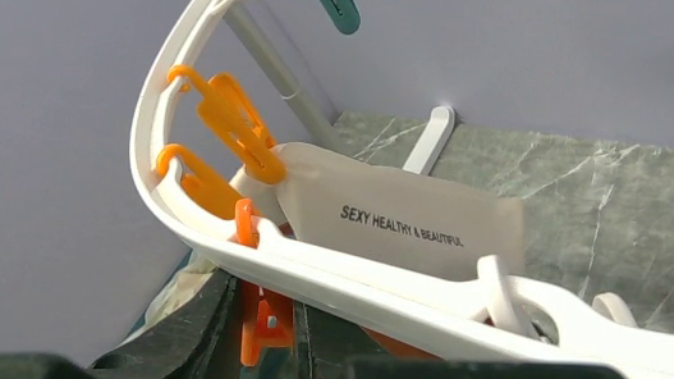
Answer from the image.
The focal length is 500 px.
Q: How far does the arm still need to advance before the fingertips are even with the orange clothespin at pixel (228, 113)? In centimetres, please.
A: Roughly 9.0 centimetres.
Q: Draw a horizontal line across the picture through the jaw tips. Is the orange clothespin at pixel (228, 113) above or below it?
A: Above.
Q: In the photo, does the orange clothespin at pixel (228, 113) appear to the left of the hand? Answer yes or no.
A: yes
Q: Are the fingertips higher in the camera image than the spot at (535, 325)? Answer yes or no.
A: Yes.
